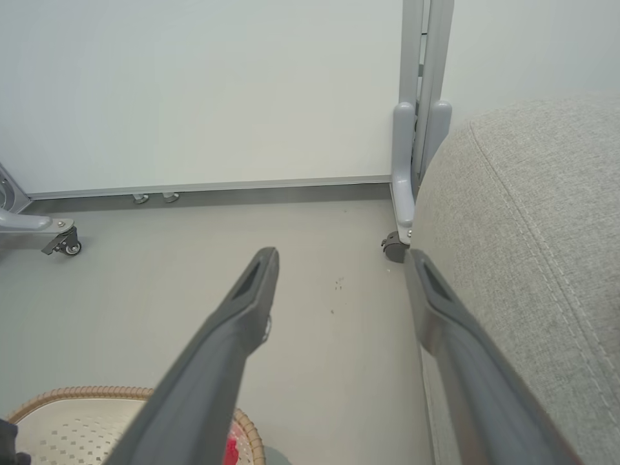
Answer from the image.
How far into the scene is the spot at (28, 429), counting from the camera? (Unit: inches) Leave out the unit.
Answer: 13
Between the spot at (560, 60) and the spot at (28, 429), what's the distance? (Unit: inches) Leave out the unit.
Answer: 35
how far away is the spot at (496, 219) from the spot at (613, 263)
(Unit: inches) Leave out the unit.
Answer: 3
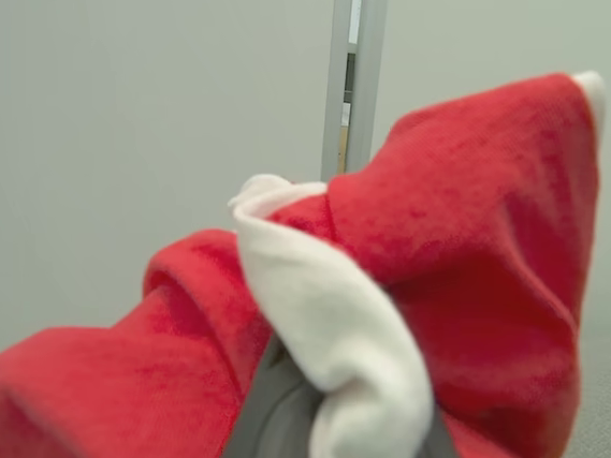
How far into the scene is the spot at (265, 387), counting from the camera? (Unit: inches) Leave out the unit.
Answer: 3
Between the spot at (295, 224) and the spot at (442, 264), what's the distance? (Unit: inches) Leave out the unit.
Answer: 1
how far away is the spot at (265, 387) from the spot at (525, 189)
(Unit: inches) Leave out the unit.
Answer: 2
